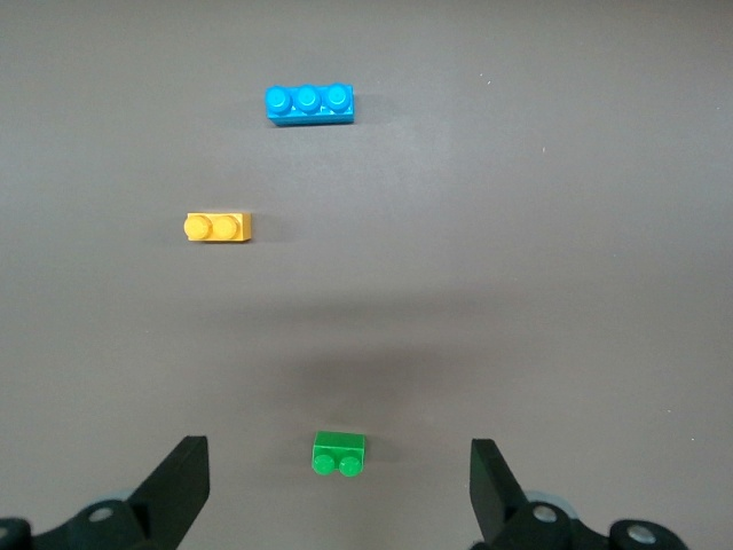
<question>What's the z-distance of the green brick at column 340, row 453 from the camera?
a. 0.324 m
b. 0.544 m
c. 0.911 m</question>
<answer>b</answer>
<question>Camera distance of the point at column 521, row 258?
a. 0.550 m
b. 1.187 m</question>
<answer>a</answer>
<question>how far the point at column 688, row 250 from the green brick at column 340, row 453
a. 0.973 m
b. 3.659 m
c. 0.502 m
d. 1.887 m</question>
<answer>c</answer>
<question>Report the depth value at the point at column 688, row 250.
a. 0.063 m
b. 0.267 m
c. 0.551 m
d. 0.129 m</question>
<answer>c</answer>
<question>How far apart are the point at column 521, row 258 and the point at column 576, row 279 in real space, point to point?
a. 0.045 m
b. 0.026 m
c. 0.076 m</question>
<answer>c</answer>
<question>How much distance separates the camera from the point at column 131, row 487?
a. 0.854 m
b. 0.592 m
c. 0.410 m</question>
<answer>b</answer>
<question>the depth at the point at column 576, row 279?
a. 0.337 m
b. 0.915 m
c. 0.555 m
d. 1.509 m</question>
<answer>c</answer>
